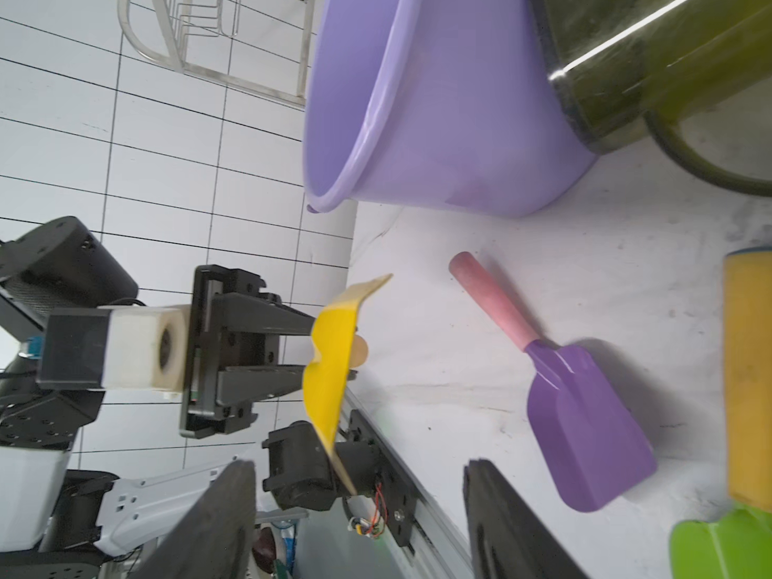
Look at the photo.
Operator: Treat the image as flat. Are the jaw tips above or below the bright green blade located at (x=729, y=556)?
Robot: above
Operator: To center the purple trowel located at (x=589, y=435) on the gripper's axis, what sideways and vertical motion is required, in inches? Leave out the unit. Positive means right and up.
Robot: [6, -4]
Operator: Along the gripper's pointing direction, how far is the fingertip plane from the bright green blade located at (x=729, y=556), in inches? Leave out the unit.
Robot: 1
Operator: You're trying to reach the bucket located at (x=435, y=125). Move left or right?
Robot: right
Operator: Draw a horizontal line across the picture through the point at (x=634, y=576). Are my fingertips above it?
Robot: yes
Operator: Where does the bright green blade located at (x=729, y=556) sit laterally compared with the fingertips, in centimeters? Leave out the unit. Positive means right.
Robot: 15
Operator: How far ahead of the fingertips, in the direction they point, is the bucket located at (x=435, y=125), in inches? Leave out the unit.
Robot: 6
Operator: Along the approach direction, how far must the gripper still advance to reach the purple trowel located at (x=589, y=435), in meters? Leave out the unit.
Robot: 0.09
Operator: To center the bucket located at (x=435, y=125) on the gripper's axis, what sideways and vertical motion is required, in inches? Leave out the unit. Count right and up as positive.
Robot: [2, 3]
